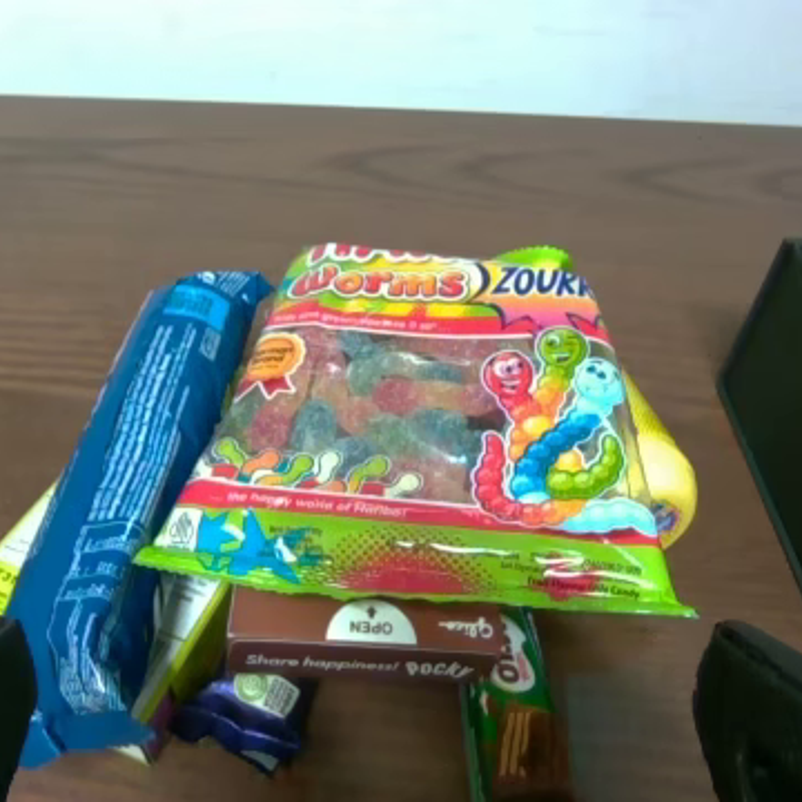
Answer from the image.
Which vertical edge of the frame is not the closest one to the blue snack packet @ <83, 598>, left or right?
right
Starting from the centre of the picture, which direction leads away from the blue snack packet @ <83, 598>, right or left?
right
